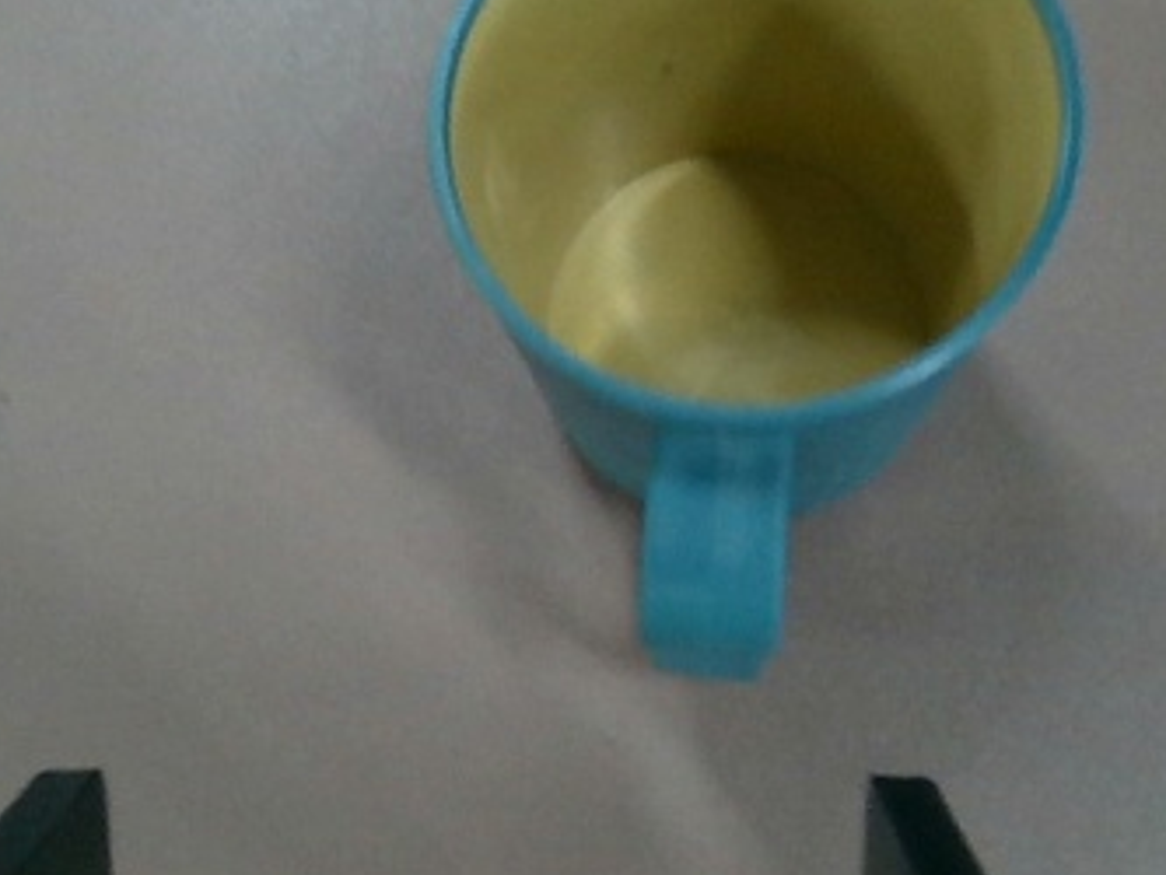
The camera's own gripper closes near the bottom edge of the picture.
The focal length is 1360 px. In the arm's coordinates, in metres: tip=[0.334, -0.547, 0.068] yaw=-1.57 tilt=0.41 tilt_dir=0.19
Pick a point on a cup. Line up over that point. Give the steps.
Cup: at (758, 106)
Going straight down, the gripper lands at: (552, 838)
Offset right in the image ≈ 0.041 m
Offset up in the image ≈ 0.128 m
Image right, in the arm's axes = (cos(yaw), sin(yaw)) = (cos(-1.57), sin(-1.57)) = (0.001, -1.000)
Image up, in the arm's axes = (-sin(yaw), cos(yaw)) = (1.000, 0.001)
Move = offset right × image right + offset up × image up = 0.041 × (0.001, -1.000) + 0.128 × (1.000, 0.001) = (0.128, -0.041) m
Target = tip + move = (0.334, -0.547) + (0.128, -0.041) = (0.462, -0.588) m
Distance to move = √(0.128² + (-0.041)²) = 0.134 m
Lined up to begin with (within 0.02 m)? 0.134 ≥ 0.02, so no
